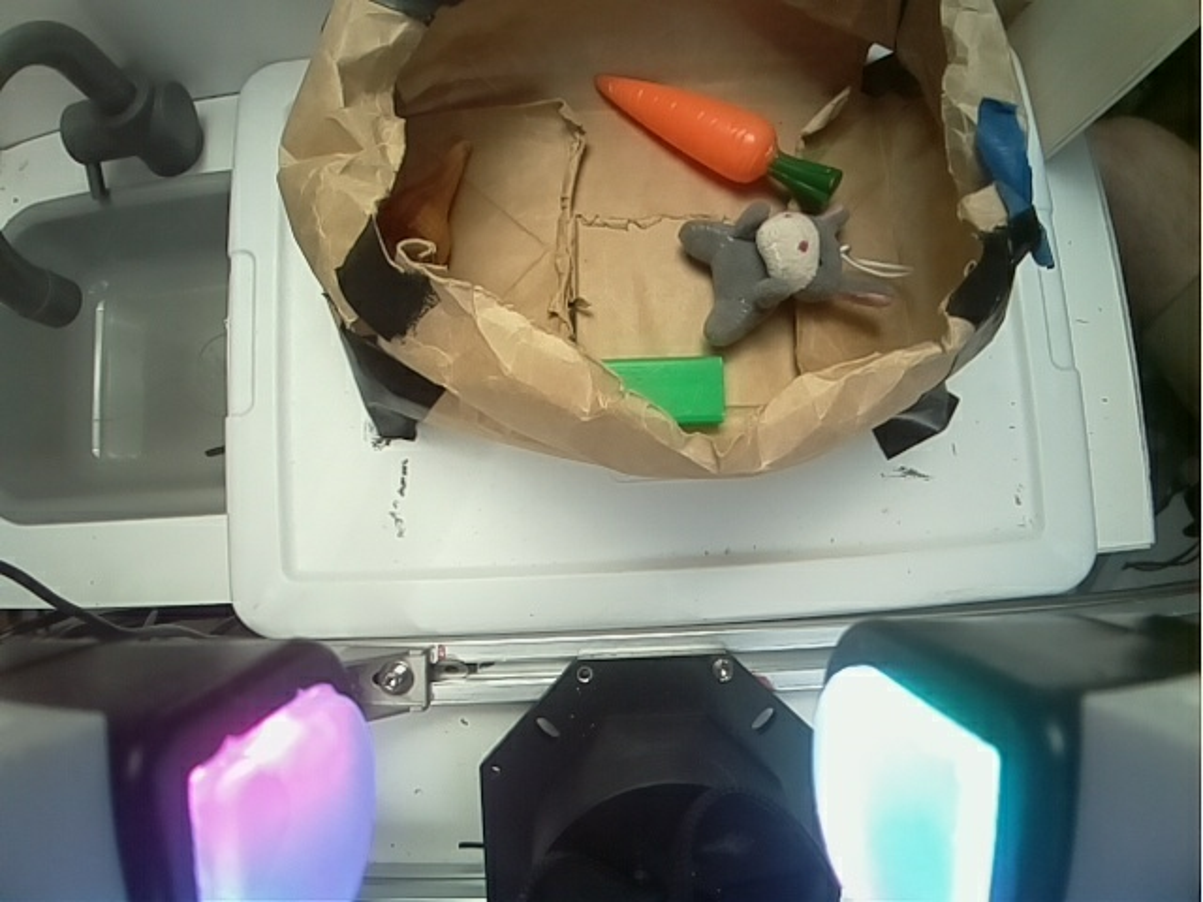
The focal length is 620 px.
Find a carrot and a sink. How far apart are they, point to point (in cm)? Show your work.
Carrot: at (690, 124), depth ≈ 28.1 cm
Sink: at (104, 369), depth ≈ 35.7 cm
Difference in the image plane ≈ 35.2 cm
Depth difference = 35.7 − 28.1 = 7.6 cm
Straight-line distance = √(difference in the image plane² + depth difference²) = √(35.2² + 7.6²) = 36.0 cm
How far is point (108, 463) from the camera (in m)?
0.342
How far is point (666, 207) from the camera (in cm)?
29.5
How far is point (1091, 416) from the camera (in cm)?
29.0
